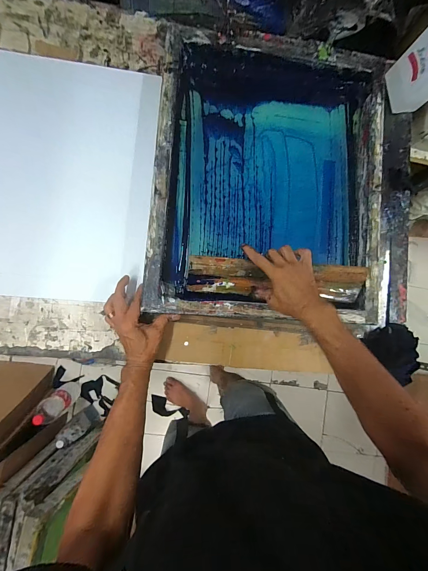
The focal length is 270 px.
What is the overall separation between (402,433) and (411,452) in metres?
0.022

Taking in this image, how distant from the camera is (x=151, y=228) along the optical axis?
497 millimetres

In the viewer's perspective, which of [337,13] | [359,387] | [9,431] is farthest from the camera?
[9,431]

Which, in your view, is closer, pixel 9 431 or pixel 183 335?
pixel 183 335

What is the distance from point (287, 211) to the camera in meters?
0.571

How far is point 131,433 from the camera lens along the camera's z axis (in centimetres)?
40.7

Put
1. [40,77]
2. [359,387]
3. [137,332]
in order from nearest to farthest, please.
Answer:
1. [359,387]
2. [137,332]
3. [40,77]

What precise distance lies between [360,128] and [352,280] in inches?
13.11

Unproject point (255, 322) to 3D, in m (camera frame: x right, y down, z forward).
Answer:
(0.084, 0.075, 0.553)

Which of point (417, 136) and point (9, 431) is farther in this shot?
point (9, 431)

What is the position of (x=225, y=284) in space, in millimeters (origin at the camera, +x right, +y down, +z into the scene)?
(21, -2, 511)

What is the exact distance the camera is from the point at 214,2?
0.734m

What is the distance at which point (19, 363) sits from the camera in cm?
121.6

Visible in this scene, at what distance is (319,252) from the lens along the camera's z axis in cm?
57.3

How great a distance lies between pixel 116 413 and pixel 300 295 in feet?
1.113

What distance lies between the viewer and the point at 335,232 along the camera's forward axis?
0.581 m

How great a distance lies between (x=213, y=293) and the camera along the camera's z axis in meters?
0.521

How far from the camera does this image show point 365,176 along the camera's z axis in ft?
1.842

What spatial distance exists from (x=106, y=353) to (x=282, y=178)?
49.7cm

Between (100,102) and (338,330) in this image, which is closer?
(338,330)

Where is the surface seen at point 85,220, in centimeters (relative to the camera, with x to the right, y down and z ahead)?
(-25.9, -13.1, 55.3)

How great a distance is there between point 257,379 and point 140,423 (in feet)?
3.222

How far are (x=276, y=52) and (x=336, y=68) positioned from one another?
124 mm
